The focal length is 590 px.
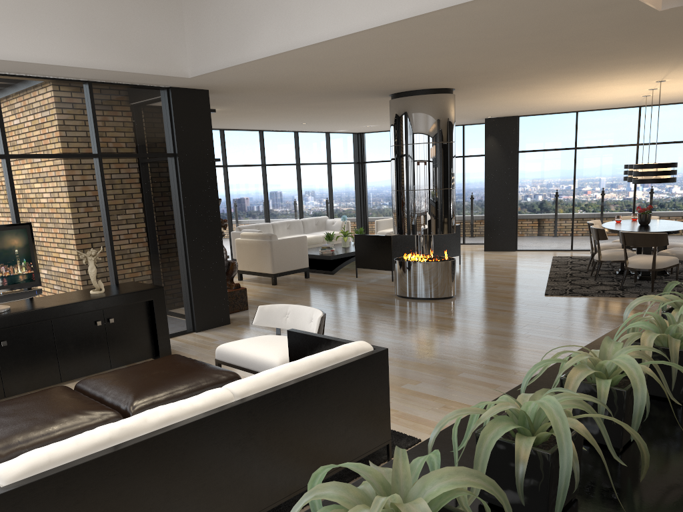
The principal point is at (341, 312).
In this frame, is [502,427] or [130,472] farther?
[130,472]

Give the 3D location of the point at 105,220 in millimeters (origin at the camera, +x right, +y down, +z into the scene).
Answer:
(-2424, -947, 6054)

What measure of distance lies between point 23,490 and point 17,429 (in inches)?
53.0

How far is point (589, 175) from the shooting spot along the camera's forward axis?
38.3 ft

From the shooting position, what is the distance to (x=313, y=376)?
291cm

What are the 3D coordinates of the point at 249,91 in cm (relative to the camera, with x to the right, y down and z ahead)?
(-109, -260, 694)

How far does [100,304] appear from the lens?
534cm

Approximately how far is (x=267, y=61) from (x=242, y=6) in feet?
1.62

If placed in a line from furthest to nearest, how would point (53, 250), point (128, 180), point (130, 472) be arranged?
1. point (128, 180)
2. point (53, 250)
3. point (130, 472)

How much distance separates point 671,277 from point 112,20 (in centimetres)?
806

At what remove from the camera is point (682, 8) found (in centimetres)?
413

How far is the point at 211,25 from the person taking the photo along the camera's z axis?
5476 mm

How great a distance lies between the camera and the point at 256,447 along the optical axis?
8.82 ft

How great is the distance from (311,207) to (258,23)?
853cm

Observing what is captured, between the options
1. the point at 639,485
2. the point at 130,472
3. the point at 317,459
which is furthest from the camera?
the point at 317,459

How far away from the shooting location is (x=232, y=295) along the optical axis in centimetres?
781

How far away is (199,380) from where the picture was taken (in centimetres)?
383

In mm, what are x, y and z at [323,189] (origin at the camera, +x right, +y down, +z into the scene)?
(-414, -2873, 13776)

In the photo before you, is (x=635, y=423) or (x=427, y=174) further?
(x=427, y=174)

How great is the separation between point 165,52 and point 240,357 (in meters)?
3.19

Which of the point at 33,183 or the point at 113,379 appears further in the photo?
the point at 33,183

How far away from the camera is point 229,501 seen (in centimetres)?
261

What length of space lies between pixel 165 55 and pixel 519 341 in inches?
176
